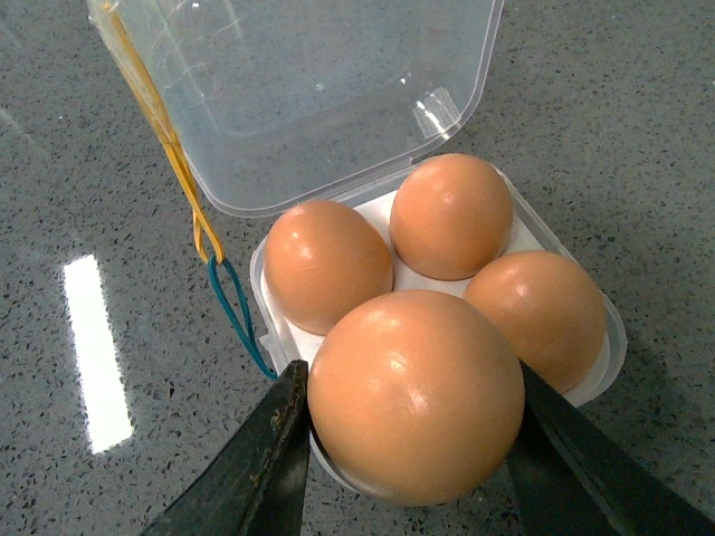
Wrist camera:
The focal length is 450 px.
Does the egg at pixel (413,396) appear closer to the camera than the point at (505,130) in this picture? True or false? True
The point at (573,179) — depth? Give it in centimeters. Approximately 21cm.
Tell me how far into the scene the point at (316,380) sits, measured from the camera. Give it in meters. I'd say 0.08m.
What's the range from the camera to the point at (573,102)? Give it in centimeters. It's roughly 24cm from the lens.
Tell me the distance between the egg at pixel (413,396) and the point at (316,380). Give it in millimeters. About 20mm, straight-line.
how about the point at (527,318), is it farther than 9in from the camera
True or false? False
